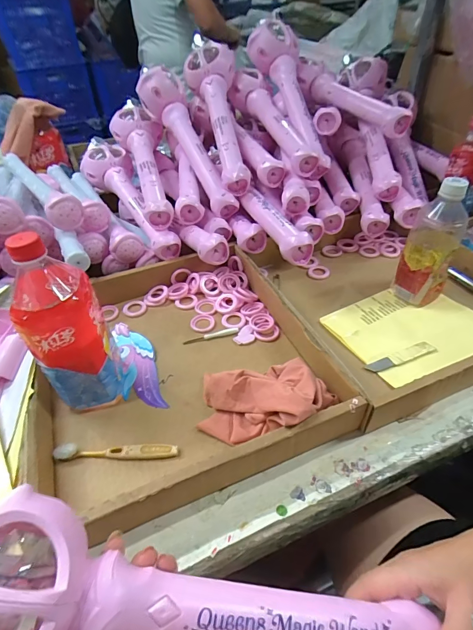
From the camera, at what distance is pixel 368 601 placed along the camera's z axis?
0.899 feet

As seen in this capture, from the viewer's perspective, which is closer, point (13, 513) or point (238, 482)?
point (13, 513)

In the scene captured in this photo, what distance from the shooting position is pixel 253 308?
57.0cm

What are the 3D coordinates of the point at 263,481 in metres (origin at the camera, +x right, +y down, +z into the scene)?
(0.029, 0.180, 0.382)

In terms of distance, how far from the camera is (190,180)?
64.7 cm

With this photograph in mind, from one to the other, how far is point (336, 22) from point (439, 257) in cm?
198.3

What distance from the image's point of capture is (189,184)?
2.075ft

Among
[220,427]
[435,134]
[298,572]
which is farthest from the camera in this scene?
[435,134]

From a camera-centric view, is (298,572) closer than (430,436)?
No

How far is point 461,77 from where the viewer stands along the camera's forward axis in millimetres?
673

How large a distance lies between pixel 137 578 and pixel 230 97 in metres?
0.80

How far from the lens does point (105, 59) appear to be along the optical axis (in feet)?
6.00

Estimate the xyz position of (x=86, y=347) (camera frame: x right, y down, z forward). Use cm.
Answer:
(-16.2, 3.6, 39.1)

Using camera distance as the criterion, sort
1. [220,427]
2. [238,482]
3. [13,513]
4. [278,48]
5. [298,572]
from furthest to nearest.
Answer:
[278,48] > [298,572] > [220,427] > [238,482] > [13,513]

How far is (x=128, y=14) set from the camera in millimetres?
1299

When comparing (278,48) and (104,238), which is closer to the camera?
(104,238)

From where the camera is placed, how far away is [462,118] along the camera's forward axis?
70.8 centimetres

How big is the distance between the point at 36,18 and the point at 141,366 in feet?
6.09

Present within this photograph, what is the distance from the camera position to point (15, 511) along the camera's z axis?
0.21 meters

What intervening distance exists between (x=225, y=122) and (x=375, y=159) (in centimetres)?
28.2

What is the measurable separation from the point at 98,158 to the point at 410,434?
71.9 cm

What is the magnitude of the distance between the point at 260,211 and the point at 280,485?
1.347ft

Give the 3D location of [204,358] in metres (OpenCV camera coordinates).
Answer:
(-0.045, 0.062, 0.506)
